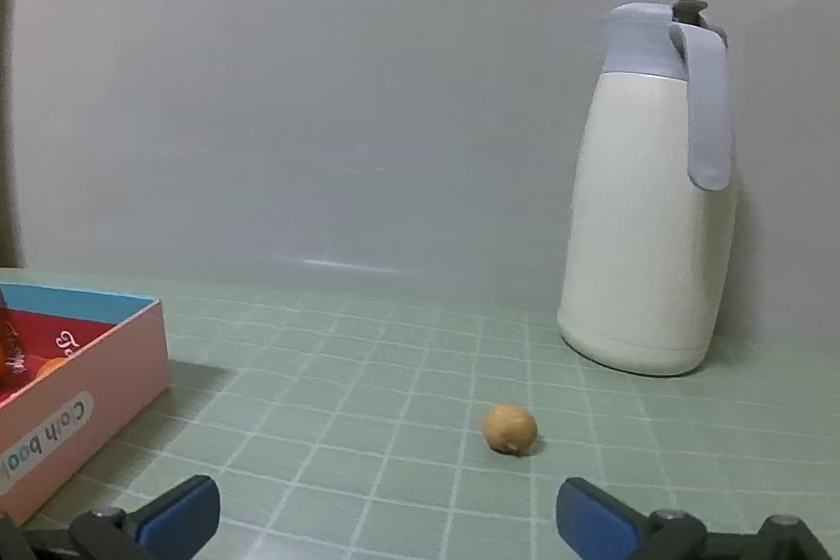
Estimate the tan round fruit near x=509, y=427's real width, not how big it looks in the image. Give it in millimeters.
30 mm.
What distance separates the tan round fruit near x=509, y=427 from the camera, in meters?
0.265 m.
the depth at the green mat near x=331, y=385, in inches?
13.4 in.
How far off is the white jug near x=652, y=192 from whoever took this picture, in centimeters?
31.0 cm.
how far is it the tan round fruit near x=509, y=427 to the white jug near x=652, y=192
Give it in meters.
0.190 m.
